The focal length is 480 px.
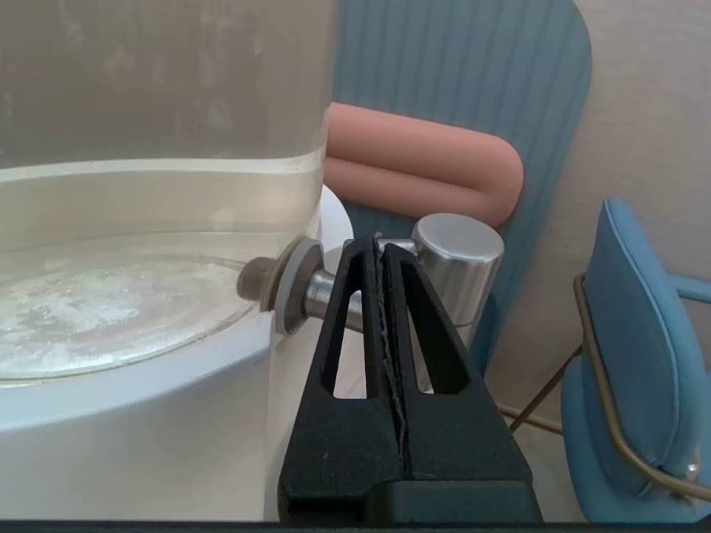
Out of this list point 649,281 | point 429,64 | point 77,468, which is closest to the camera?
point 77,468

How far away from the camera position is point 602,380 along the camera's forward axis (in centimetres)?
79.1

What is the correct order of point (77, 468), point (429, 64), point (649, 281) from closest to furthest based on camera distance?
point (77, 468)
point (649, 281)
point (429, 64)

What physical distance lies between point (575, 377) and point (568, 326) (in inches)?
7.70

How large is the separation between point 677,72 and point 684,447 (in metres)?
0.69

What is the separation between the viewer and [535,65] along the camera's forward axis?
96.8 cm

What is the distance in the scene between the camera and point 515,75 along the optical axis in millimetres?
985

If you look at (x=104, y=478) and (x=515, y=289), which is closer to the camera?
(x=104, y=478)

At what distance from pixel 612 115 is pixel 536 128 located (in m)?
0.14

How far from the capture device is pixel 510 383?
1.39 metres

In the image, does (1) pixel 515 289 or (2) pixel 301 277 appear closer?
(2) pixel 301 277

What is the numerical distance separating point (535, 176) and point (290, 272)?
103.7 cm

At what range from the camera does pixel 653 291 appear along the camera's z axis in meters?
0.64

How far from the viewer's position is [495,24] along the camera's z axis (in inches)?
37.28

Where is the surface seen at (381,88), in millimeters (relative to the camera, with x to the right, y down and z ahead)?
(54, -389, 1065)

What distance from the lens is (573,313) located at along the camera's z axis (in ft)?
4.03

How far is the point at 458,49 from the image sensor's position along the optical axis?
98.4 centimetres

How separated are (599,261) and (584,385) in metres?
0.27

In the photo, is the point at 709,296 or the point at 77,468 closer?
the point at 77,468

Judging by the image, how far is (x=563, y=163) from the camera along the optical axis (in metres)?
1.05

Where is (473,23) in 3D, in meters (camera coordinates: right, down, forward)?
(0.229, -0.474, 0.956)

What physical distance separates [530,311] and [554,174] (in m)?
0.37

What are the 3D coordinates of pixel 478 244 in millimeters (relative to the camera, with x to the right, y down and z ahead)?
(32, -6, 128)
